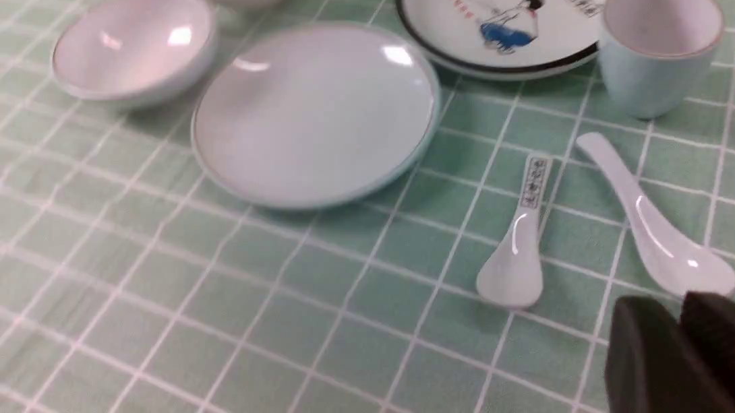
[request] Planning a pinch grasp on the pale round plate at pixel (x=315, y=117): how wide is it?
[reply] Maybe 17.9 centimeters.
[request] How far is the pale round plate at pixel (x=315, y=117) away from the pale blue handleless cup at pixel (x=661, y=36)?
[reply] Roughly 25.2 centimeters.
[request] Report the depth value at the pale blue handleless cup at pixel (x=661, y=36).
[reply] Maybe 41.5 centimeters.
